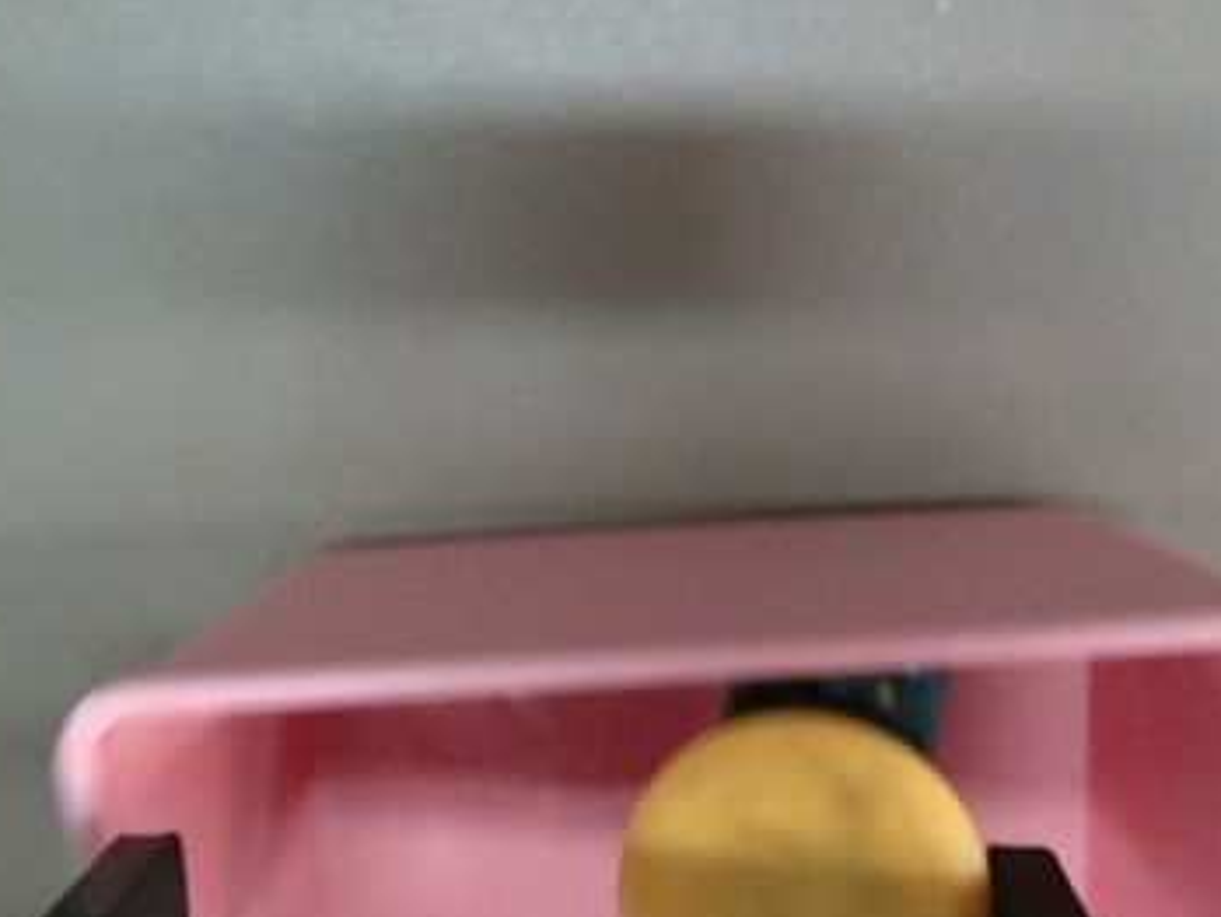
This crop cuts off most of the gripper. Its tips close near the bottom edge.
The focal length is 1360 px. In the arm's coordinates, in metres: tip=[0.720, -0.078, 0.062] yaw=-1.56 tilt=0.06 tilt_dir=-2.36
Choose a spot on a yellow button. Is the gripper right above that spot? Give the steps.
Yellow button: at (802, 904)
Where the gripper would land: (602, 700)
Gap right in the picture ≈ 0.021 m
Gap up in the picture ≈ 0.010 m, ignoring height (the point only appears below the landing spot because of the viewpoint)
Picture right, in the arm's axes = (cos(yaw), sin(yaw)) = (cos(-1.56), sin(-1.56)) = (0.011, -1.000)
Picture up, in the arm's axes = (-sin(yaw), cos(yaw)) = (1.000, 0.011)
Move = gap right * picture right + gap up * picture up = 0.021 * (0.011, -1.000) + 0.010 * (1.000, 0.011) = (0.010, -0.021) m
Goal = tip + move = (0.720, -0.078) + (0.010, -0.021) = (0.730, -0.099) m
Length of the move = sqrt(0.010^2 + (-0.021)^2) = 0.023 m
Lined up (within 0.02 m)? 0.023 >= 0.02, so no
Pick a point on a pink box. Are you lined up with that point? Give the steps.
Pink box: at (715, 579)
Where the gripper would land: (602, 700)
Gap right in the picture ≈ 0.016 m
Gap up in the picture ≈ 0.029 m
Picture right, in the arm's axes = (cos(yaw), sin(yaw)) = (cos(-1.56), sin(-1.56)) = (0.011, -1.000)
Picture up, in the arm's axes = (-sin(yaw), cos(yaw)) = (1.000, 0.011)
Move = gap right * picture right + gap up * picture up = 0.016 * (0.011, -1.000) + 0.029 * (1.000, 0.011) = (0.029, -0.016) m
Goal = tip + move = (0.720, -0.078) + (0.029, -0.016) = (0.749, -0.094) m
Length of the move = sqrt(0.029^2 + (-0.016)^2) = 0.033 m
Lined up (within 0.02 m)? 0.033 >= 0.02, so no
